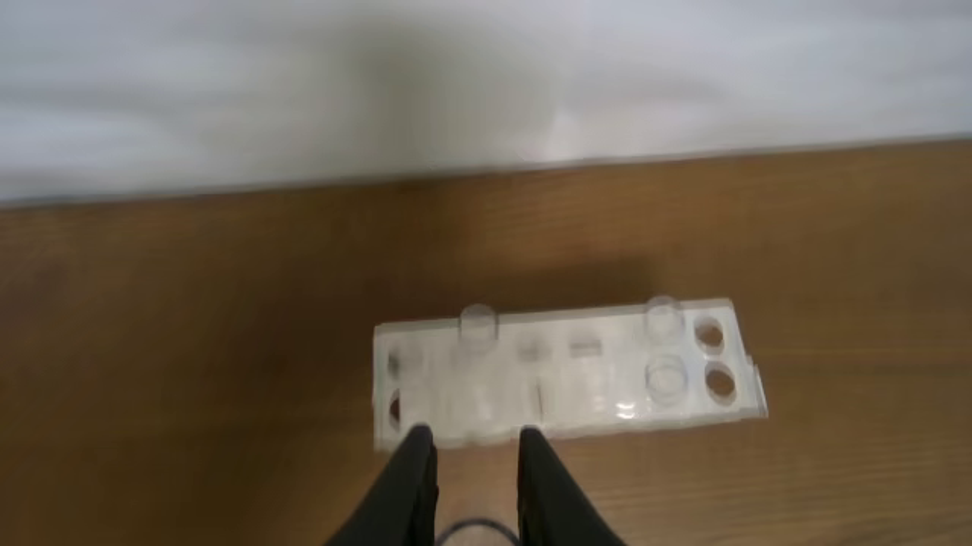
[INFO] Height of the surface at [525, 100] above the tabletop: 6.9cm
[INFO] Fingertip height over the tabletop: 22.0cm
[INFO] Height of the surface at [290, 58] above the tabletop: 11.4cm
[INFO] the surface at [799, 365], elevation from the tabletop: 0.0cm
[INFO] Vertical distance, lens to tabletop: 32.3cm
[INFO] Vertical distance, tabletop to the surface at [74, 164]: 3.3cm
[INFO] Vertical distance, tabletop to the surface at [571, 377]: 9.0cm
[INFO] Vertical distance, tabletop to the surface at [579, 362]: 9.1cm
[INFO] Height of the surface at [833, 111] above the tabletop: 4.4cm
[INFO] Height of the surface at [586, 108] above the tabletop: 5.9cm
